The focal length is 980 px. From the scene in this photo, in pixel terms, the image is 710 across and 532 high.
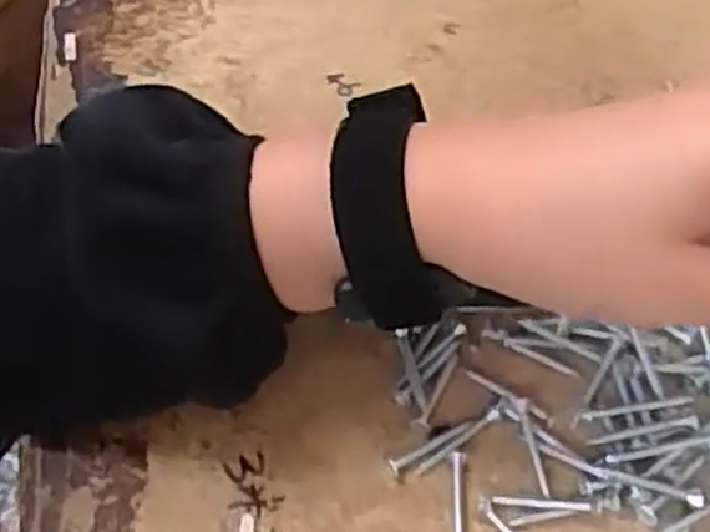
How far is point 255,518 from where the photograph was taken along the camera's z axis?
1.027 ft

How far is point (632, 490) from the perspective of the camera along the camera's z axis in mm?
321

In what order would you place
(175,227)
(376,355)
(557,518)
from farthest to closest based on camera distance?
1. (376,355)
2. (557,518)
3. (175,227)

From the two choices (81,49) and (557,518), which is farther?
(81,49)

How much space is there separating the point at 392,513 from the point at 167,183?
12.6 cm

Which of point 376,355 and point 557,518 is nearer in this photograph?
point 557,518

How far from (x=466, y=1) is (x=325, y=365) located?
0.698ft

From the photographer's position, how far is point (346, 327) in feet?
1.180

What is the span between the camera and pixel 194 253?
27.5 centimetres

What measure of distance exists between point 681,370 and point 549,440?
5.4 centimetres

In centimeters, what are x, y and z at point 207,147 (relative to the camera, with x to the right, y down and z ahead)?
(-4.4, -3.5, 28.7)

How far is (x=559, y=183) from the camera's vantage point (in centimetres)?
25.8

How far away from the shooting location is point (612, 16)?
18.70 inches

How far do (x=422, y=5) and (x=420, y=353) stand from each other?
7.69 inches

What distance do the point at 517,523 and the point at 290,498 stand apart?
0.068m

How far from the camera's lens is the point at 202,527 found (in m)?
0.309

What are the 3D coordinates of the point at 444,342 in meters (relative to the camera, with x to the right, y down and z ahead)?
(0.029, 0.025, 0.353)

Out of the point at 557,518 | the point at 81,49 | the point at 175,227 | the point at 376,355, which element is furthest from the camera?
the point at 81,49

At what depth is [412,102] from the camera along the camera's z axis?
0.955 ft

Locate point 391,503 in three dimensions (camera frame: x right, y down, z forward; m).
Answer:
(0.010, 0.073, 0.321)

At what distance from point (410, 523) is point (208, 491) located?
0.206ft

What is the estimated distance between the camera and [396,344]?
35.2cm
